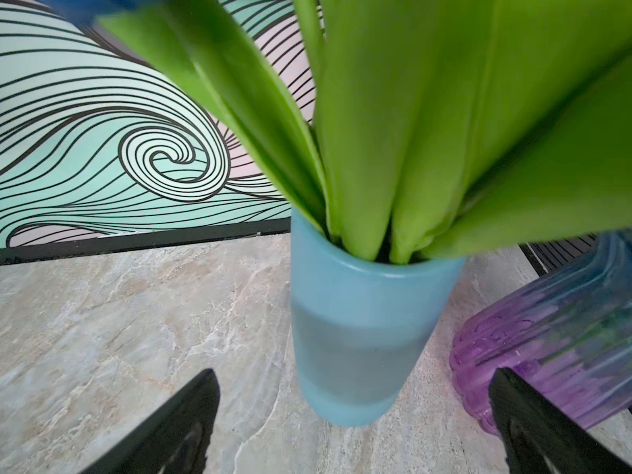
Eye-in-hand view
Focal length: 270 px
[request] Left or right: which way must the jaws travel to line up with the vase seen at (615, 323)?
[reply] right
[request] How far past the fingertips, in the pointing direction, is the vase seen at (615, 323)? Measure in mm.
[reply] 42 millimeters
